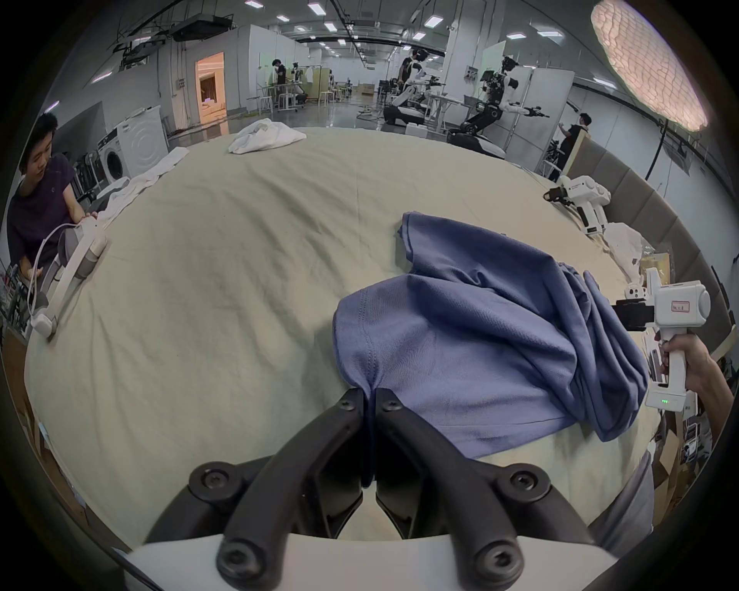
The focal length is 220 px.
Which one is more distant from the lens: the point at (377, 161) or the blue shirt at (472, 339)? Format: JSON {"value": "point at (377, 161)"}
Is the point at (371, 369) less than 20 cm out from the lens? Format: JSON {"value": true}
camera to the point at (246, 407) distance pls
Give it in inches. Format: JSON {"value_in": 5.4}
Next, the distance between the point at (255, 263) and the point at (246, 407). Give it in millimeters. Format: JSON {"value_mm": 154}
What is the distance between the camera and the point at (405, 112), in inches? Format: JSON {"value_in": 106.6}
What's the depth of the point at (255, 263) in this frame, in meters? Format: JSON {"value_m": 0.223}
